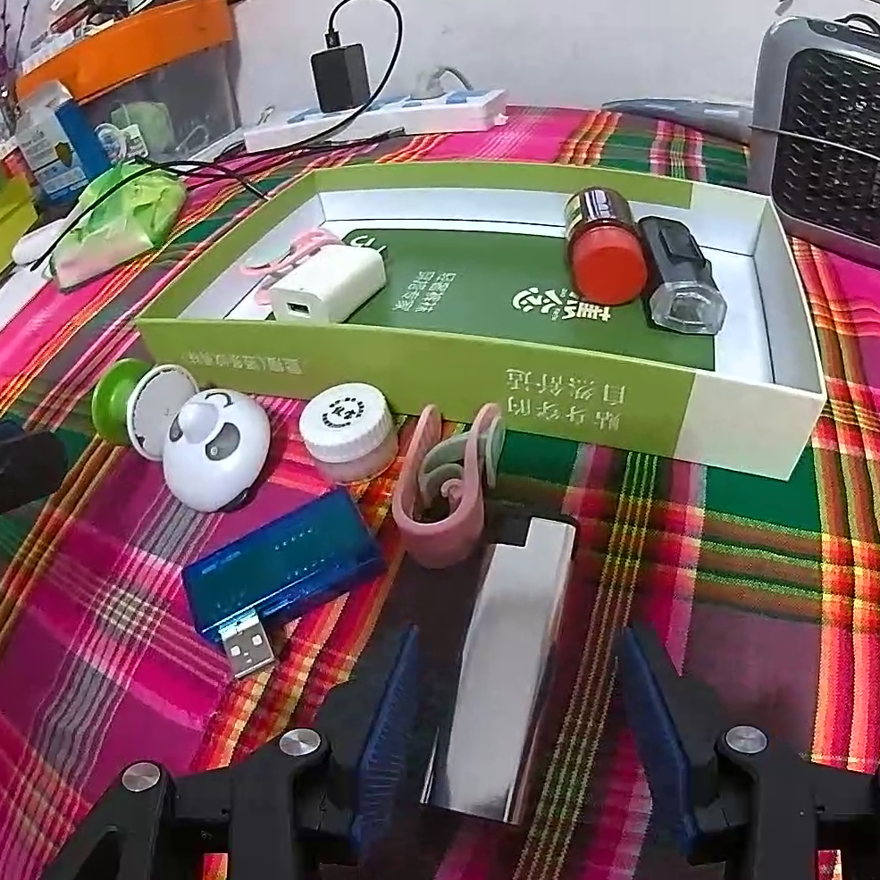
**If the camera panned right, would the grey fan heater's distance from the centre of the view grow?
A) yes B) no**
B)

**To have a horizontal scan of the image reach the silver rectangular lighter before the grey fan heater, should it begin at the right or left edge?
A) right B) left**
B)

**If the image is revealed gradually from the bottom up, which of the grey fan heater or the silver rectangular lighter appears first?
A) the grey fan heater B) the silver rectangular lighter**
B)

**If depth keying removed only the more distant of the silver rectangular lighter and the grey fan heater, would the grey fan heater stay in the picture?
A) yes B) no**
B)

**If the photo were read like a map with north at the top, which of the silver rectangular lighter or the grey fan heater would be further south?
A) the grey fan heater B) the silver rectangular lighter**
B)

